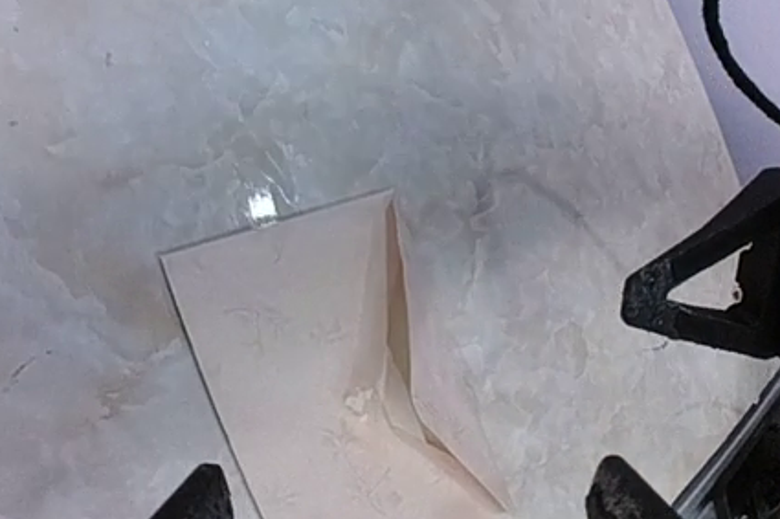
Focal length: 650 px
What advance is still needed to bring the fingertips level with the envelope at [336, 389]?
114 mm
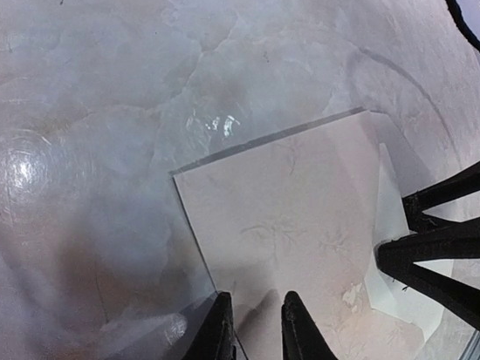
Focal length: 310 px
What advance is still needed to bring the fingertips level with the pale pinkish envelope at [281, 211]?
33 mm
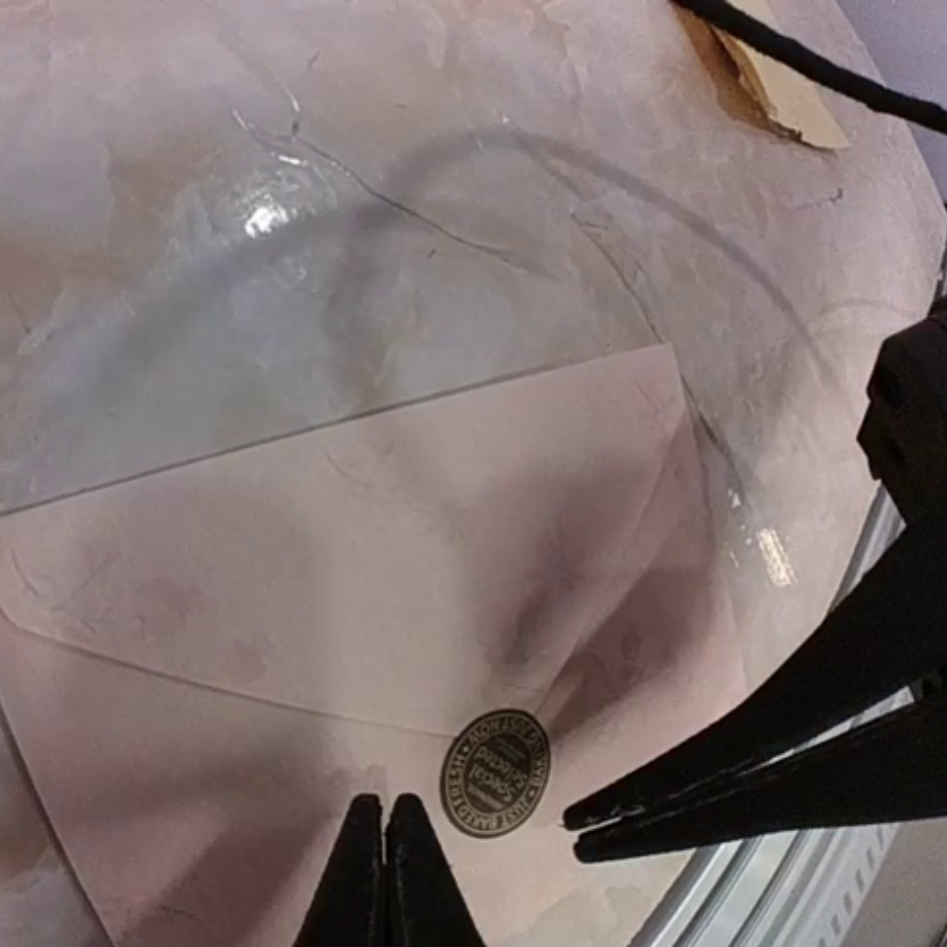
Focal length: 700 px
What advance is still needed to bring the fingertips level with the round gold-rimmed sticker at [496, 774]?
27 mm
